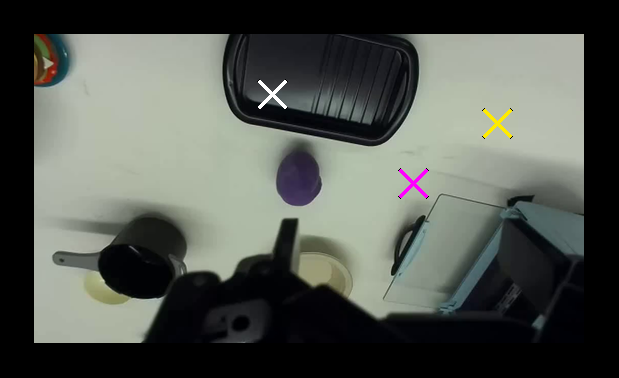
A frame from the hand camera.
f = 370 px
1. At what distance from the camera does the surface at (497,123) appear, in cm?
roughly 55.9 centimeters
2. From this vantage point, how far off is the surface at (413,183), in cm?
roughly 61.3 centimeters
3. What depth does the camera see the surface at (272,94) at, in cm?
roughly 52.0 centimeters
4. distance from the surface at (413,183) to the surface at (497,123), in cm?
roughly 15.7 centimeters
